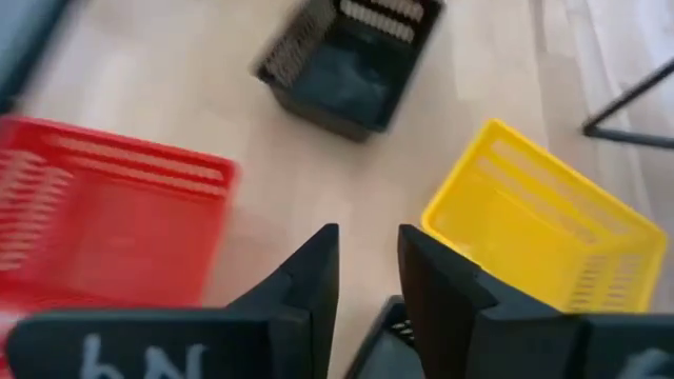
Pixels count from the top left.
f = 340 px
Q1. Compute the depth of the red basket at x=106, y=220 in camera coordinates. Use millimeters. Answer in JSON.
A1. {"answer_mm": 255}

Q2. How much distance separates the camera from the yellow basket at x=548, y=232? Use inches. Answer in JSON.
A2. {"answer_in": 11.8}

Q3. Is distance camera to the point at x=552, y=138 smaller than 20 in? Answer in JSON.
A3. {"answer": true}

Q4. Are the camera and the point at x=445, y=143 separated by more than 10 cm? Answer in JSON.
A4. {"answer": true}

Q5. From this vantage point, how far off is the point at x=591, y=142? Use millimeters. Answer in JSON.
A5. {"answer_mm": 344}

